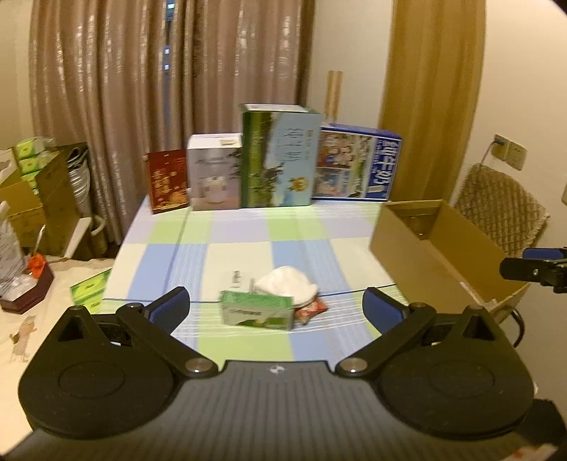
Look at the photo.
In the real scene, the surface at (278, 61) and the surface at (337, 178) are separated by 990 mm, point to point.
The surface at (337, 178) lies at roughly 768 mm from the camera.
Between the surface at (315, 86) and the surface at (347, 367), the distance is 1456 mm.
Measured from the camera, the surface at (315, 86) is 1277 mm away.
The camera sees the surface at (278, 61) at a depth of 1325 mm.
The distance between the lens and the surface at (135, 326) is 76 mm.
